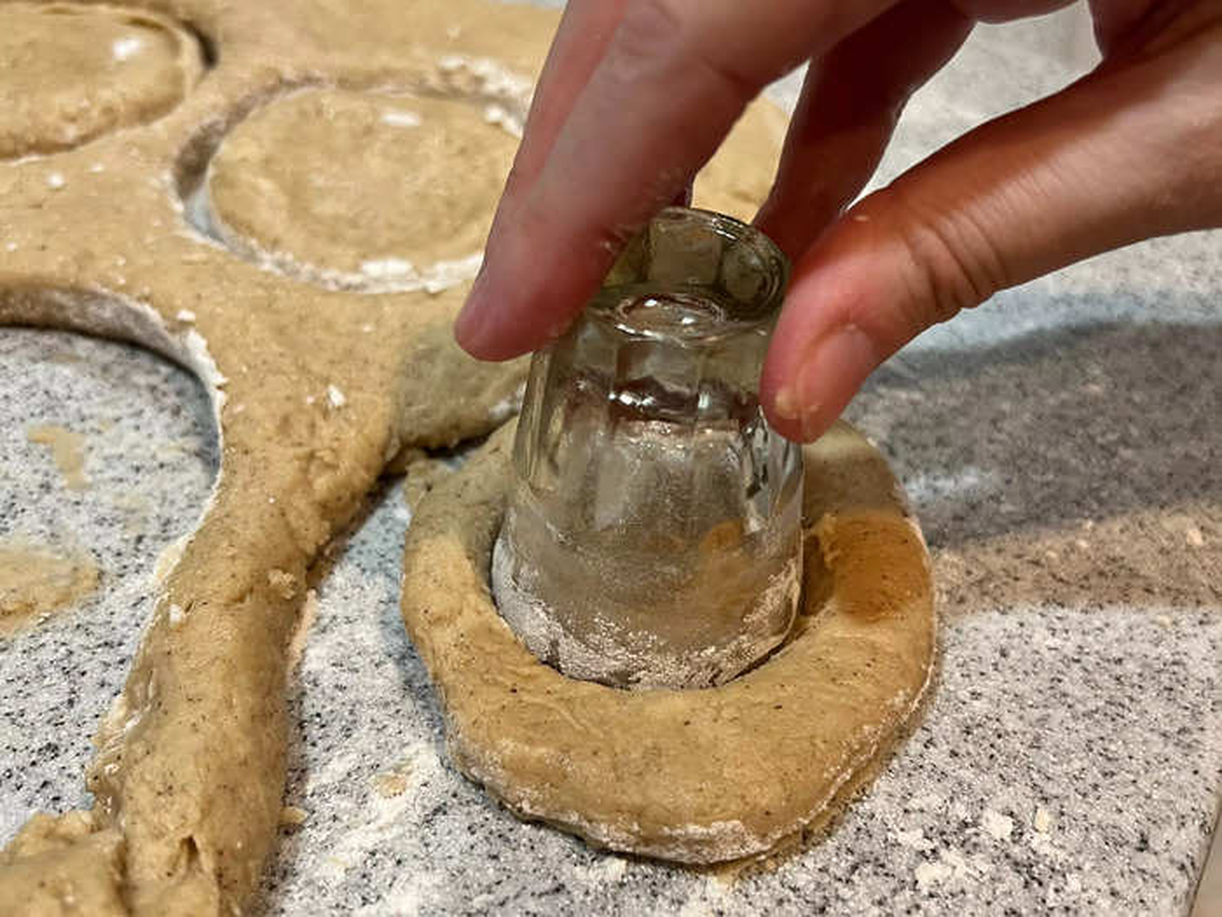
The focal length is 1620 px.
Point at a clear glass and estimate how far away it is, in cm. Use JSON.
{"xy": [657, 470], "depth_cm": 25.0}
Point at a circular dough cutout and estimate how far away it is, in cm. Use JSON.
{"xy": [685, 737], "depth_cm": 24.2}
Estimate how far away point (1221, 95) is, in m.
0.23
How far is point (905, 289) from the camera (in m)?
0.22
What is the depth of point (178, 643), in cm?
25.4
